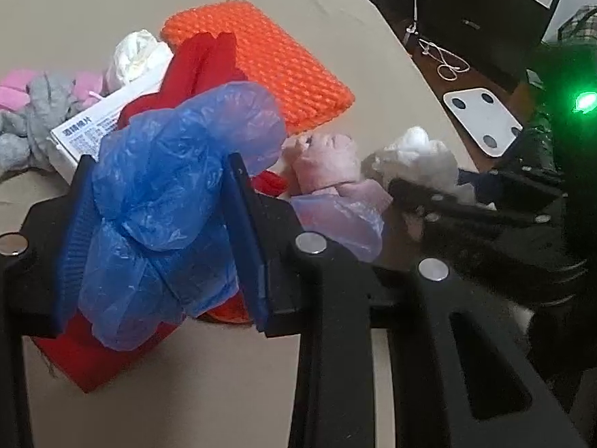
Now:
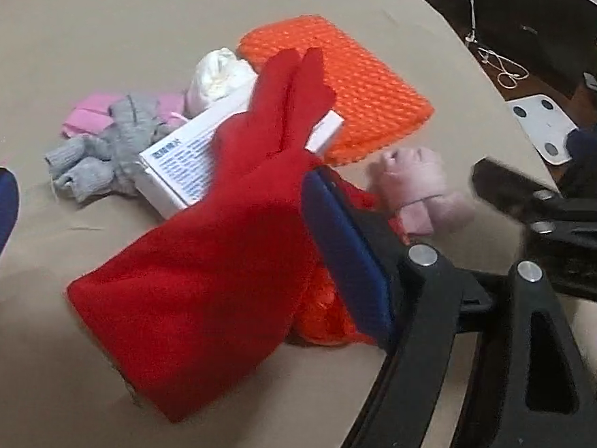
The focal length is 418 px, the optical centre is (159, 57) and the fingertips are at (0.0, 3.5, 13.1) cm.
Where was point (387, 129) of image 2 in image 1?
[304, 115]
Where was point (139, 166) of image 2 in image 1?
[51, 142]
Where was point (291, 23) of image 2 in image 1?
[216, 7]
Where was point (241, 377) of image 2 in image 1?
[147, 350]
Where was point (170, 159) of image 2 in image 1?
[80, 136]
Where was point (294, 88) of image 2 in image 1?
[203, 71]
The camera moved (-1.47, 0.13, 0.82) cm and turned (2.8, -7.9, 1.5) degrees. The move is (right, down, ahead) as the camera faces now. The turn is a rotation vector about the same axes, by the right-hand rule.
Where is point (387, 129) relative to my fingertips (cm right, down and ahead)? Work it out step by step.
Same point in image 1: (304, 115)
Lens distortion: too large to triangulate
Depth: about 24.2 cm
Right of the camera: about 15.0 cm
Down from the camera: about 4.7 cm
From the fingertips = (right, down, depth) - fingertips = (15.0, 4.7, 24.2) - (0.0, 3.5, 13.1) = (15.0, 1.2, 11.1) cm
Is that point where the fingertips would close? no
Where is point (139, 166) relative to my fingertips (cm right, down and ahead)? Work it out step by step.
Same point in image 1: (51, 142)
Lens distortion: too large to triangulate
Depth: about 18.6 cm
Right of the camera: about -0.9 cm
Down from the camera: about 5.0 cm
From the fingertips = (right, down, depth) - fingertips = (-0.9, 5.0, 18.6) - (0.0, 3.5, 13.1) = (-0.9, 1.5, 5.5) cm
Is that point where the fingertips would close? no
